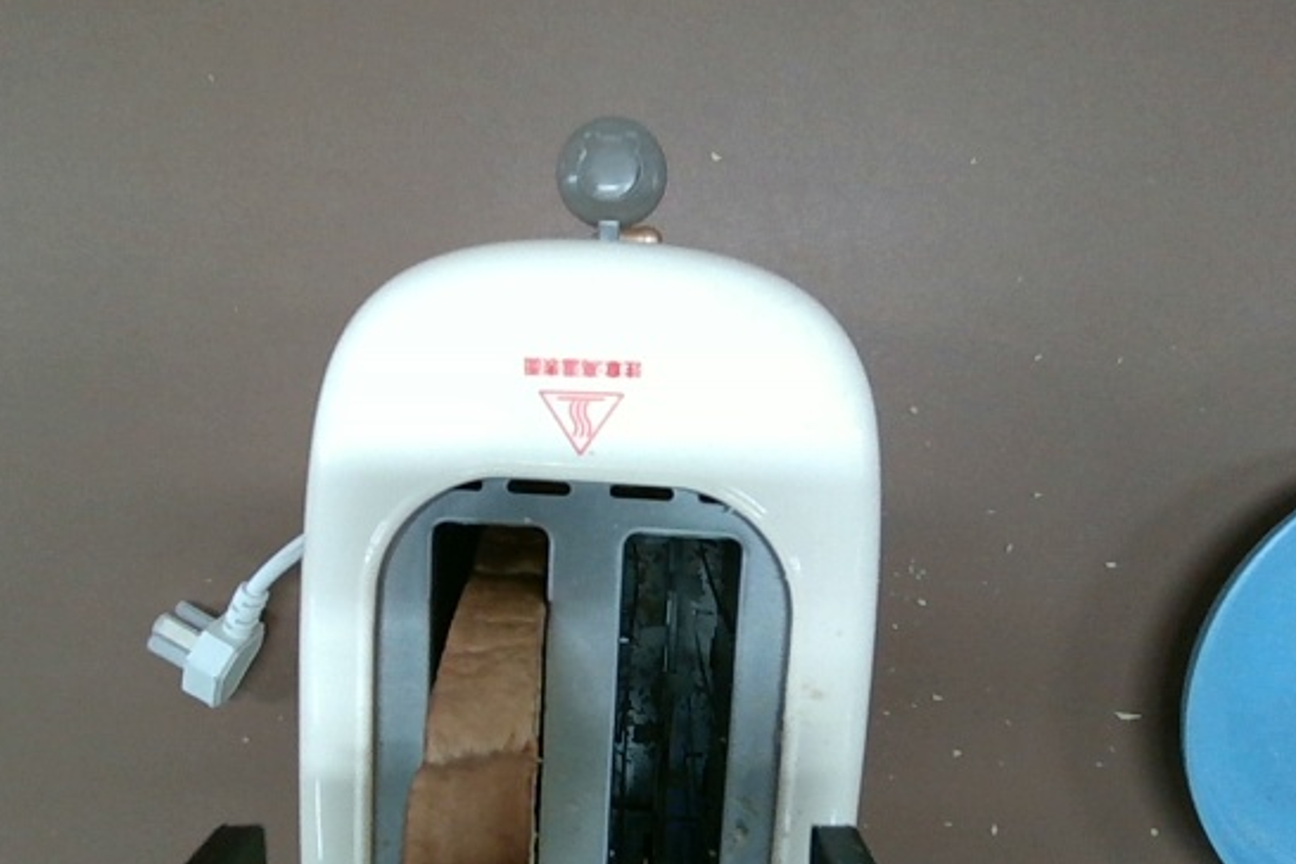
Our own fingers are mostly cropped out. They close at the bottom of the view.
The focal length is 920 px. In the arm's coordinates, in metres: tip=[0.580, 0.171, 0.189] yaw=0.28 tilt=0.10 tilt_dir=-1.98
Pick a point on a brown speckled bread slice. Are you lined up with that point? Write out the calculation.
Brown speckled bread slice: at (473, 820)
Where the gripper would land: (541, 844)
Error right in the image ≈ -0.006 m
Error up in the image ≈ 0.017 m
Image right, in the arm's axes = (cos(yaw), sin(yaw)) = (cos(0.28), sin(0.28)) = (0.961, 0.276)
Image up, in the arm's axes = (-sin(yaw), cos(yaw)) = (-0.276, 0.961)
Move = error right × image right + error up × image up = -0.006 × (0.961, 0.276) + 0.017 × (-0.276, 0.961) = (-0.010, 0.015) m
Goal = tip + move = (0.580, 0.171) + (-0.010, 0.015) = (0.570, 0.186) m
Distance to move = √((-0.010)² + 0.015²) = 0.018 m
Lined up (within 0.02 m)? 0.018 < 0.02, so yes
